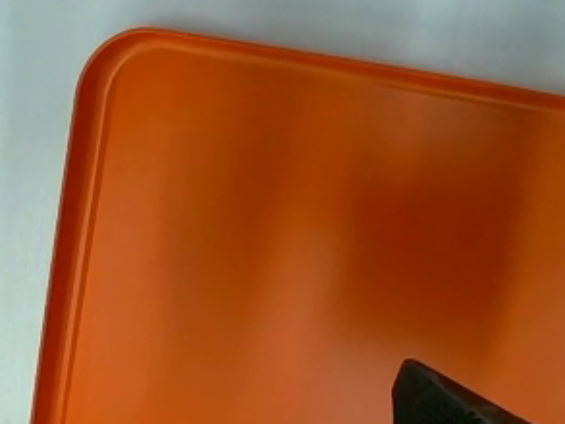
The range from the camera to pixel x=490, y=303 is 20.7 centimeters.
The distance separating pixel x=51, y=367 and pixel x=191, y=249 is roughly 6.6 centimeters.
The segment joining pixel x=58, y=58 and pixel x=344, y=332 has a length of 12.0 centimeters.
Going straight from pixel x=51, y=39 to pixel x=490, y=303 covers 15.0 centimeters.
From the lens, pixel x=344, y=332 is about 21.8 centimeters away.
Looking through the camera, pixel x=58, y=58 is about 23.1 centimeters away.
